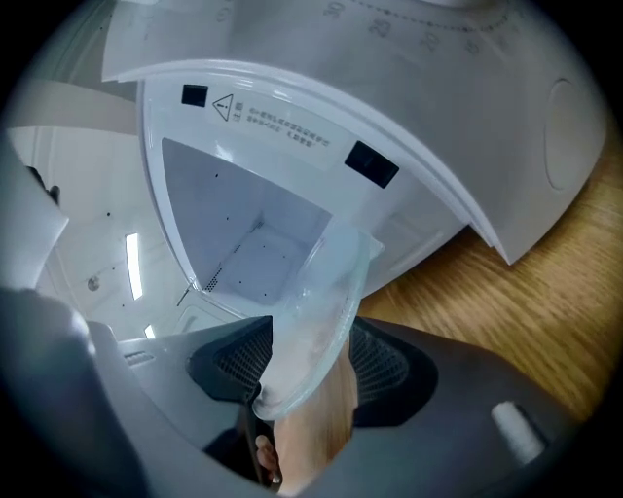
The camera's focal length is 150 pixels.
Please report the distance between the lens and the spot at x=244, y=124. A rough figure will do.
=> It's about 5 cm away.
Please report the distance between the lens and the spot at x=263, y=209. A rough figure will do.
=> It's about 41 cm away.
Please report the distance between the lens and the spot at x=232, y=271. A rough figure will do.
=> It's about 31 cm away.
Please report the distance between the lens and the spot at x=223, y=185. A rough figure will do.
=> It's about 20 cm away.
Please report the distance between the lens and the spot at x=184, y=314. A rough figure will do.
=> It's about 22 cm away.
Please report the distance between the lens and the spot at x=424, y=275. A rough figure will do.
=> It's about 9 cm away.
